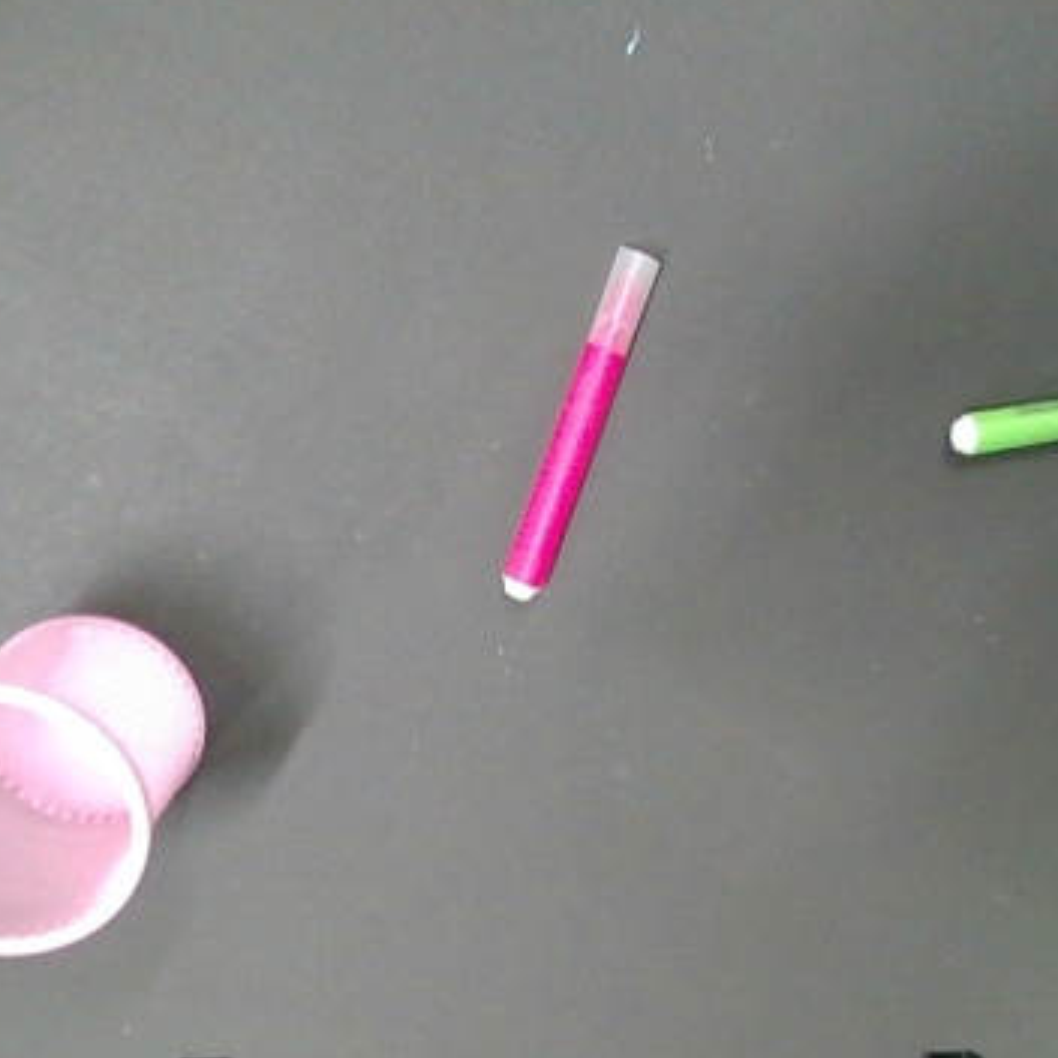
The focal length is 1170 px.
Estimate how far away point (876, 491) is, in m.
0.461
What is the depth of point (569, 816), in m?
0.485
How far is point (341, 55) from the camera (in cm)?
38.9
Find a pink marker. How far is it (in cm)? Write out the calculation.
Position in the image: (593, 392)
Edge pixels: (517, 600), (642, 252)
Size in the image = √((642 - 517)² + (600 - 252)²) = 370 px
Physical size ≈ 13.5 cm
Depth = focal length · physical size / size in the image = 1170 · 13.5 / 370 = 42.7 cm
